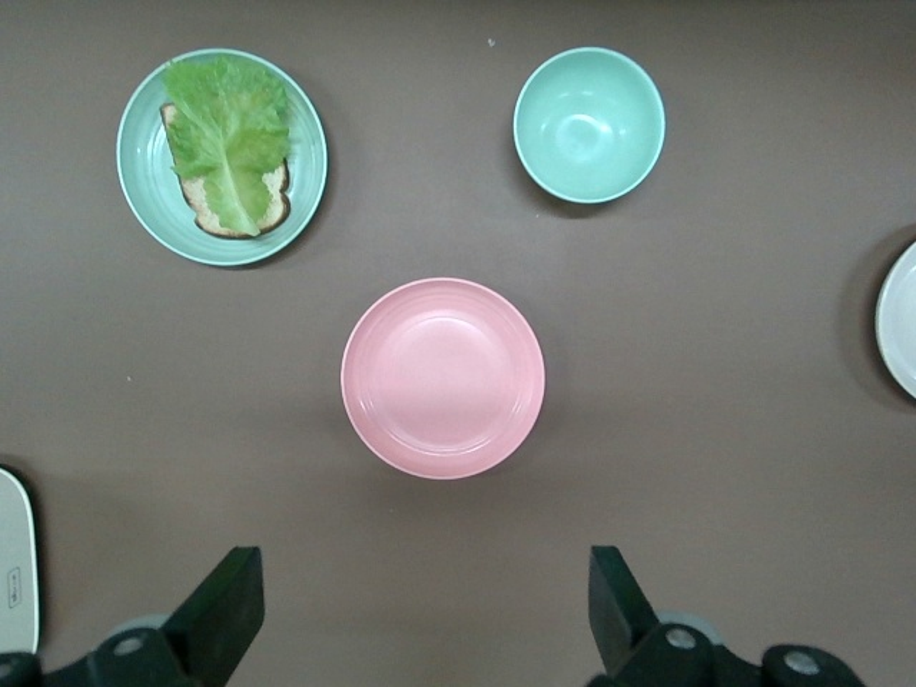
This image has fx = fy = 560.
[INFO] vertical aim offset for the pink plate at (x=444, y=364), gripper frame: 1.3 cm up
[INFO] the pink plate forward offset from the fingertips along the tool axis: 39.8 cm
